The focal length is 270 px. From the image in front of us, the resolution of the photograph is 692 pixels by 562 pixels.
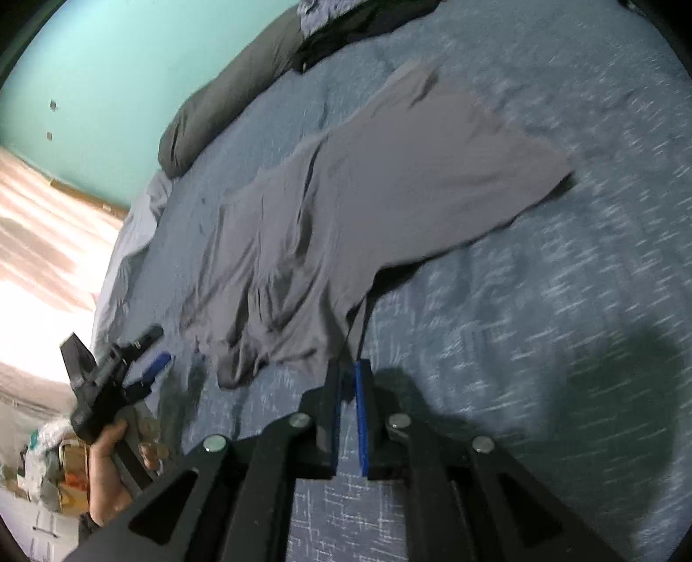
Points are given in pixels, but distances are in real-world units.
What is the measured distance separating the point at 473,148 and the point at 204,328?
12.88 inches

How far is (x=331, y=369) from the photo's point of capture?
114 mm

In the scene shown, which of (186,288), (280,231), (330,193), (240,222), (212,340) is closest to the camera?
(330,193)

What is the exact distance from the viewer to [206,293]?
32.7 cm

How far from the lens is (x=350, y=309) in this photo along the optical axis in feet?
0.544

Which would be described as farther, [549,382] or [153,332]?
[153,332]

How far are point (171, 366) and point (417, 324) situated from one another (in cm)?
36.6

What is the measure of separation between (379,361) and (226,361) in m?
0.161

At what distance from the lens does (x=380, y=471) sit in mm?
62

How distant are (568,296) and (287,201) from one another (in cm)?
23.9

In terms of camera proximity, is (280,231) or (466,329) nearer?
(466,329)

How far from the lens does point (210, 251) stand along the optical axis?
362 mm

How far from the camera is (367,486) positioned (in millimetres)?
108

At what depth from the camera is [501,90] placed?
15.5 cm

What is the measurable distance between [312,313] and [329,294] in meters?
0.016

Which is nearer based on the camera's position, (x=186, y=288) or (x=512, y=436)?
(x=512, y=436)

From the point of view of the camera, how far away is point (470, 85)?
17.7 cm

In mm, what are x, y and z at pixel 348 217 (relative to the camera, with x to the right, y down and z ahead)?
(2, -47, 198)

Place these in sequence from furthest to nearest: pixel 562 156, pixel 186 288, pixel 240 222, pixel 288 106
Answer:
pixel 288 106
pixel 186 288
pixel 240 222
pixel 562 156

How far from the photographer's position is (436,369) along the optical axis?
117 millimetres

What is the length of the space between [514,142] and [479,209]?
0.200ft

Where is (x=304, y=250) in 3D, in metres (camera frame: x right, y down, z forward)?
(-0.033, -0.024, 0.214)

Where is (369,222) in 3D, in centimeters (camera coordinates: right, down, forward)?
(1.6, -4.0, 18.3)
